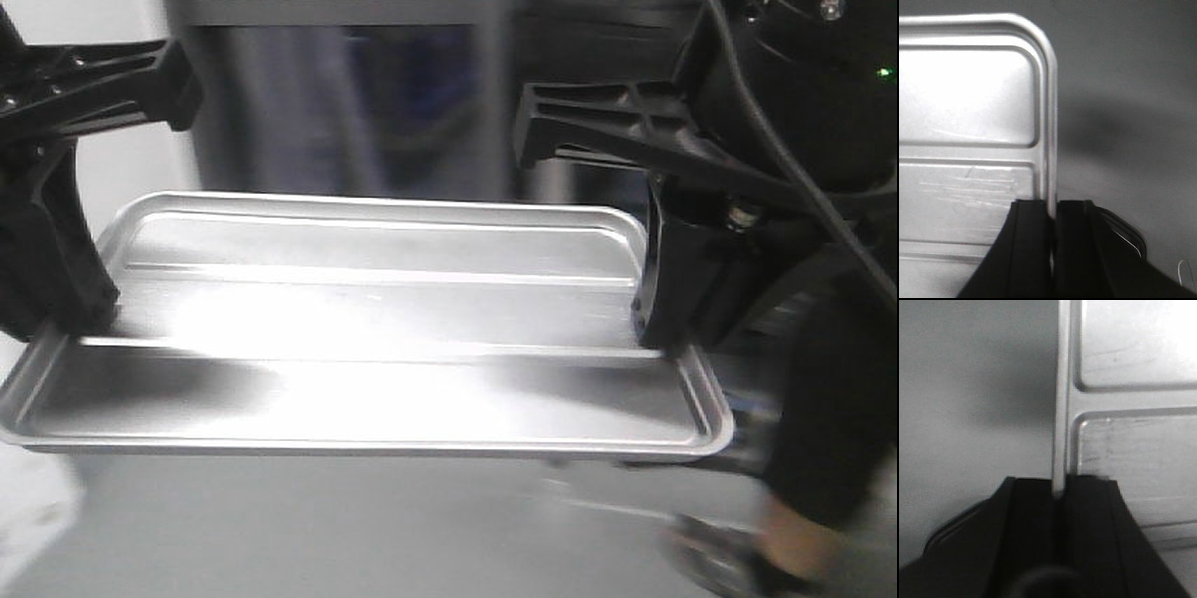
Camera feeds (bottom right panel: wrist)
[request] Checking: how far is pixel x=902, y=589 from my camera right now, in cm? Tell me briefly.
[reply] Pixel x=902, y=589 lies at roughly 6 centimetres from the camera.
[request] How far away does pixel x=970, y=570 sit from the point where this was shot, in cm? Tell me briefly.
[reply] Pixel x=970, y=570 appears at a camera distance of 7 centimetres.
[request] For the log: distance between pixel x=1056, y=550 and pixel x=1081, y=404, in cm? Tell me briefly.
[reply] The Euclidean distance from pixel x=1056, y=550 to pixel x=1081, y=404 measures 5 centimetres.
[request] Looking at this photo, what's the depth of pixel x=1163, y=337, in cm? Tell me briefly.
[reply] The camera sees pixel x=1163, y=337 at a depth of 13 centimetres.
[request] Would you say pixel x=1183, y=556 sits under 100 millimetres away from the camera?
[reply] No
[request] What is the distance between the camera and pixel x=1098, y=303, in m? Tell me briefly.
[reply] The camera sees pixel x=1098, y=303 at a depth of 0.13 metres.
